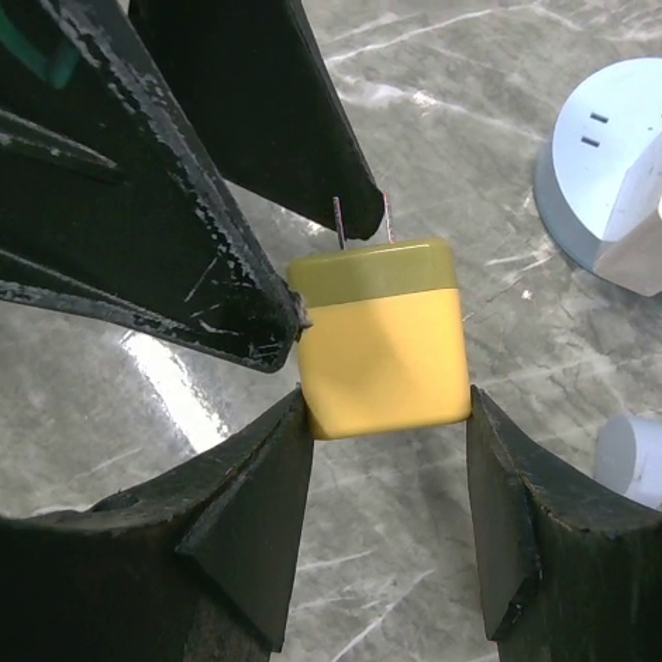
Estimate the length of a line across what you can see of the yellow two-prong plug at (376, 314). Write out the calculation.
Physical size ≈ 4.3 cm
Endpoints: (368, 248), (392, 430)
Apparent size = sqrt((392 - 368)^2 + (430 - 248)^2) = 184 px
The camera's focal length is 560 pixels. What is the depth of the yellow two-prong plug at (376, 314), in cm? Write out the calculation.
Depth = focal length * physical size / apparent size = 560 * 4.3 / 184 = 13.1 cm
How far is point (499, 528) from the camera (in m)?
0.089
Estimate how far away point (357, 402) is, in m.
0.131
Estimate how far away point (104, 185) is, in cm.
7.6
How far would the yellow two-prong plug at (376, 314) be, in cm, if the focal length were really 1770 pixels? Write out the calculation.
Depth = focal length * physical size / apparent size = 1770 * 4.3 / 184 = 41.4 cm
